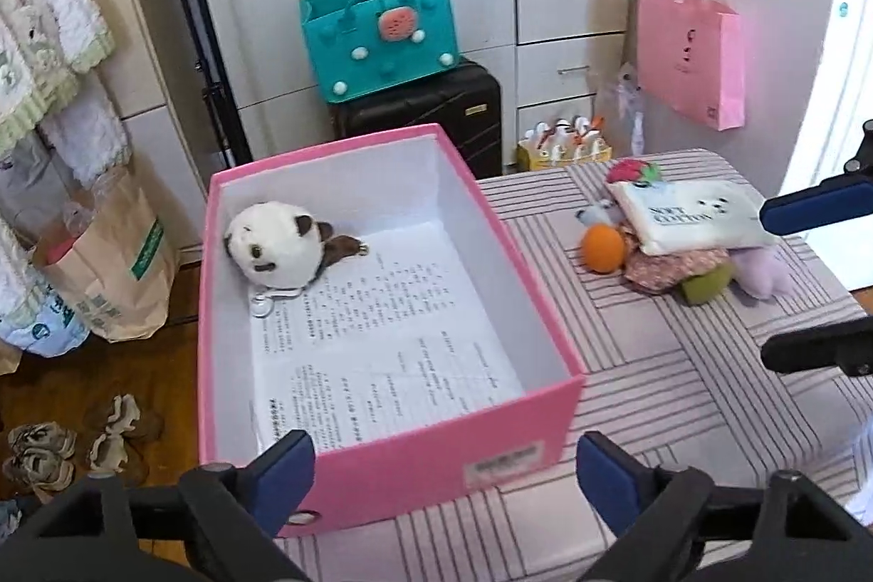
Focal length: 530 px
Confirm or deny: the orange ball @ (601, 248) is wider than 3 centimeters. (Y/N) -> Y
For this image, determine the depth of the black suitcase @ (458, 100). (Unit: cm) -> 102.5
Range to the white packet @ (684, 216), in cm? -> 42.2
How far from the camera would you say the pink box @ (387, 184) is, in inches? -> 18.6
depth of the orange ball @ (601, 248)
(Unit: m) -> 0.445
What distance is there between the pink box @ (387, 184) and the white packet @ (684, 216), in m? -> 0.267
